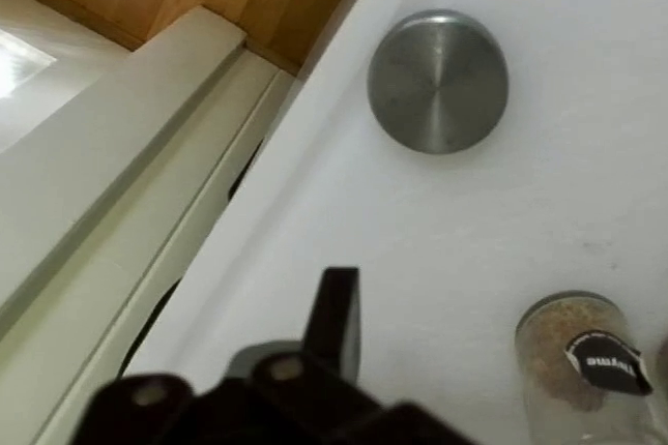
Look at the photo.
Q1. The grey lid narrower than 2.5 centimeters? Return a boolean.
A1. false

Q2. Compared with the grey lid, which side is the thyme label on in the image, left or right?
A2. right

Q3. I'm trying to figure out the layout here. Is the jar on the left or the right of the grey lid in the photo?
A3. right

